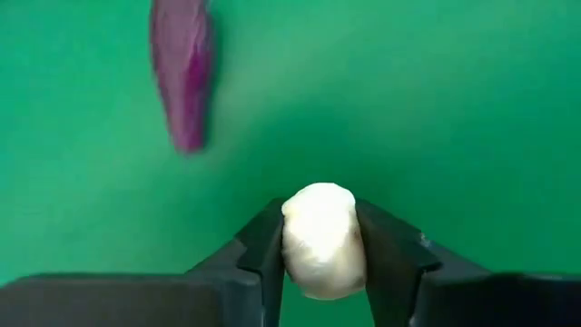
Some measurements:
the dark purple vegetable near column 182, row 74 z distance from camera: 4.0 in
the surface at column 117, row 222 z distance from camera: 4.9 in
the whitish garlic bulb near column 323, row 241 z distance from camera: 3.4 in
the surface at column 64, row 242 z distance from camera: 4.9 in
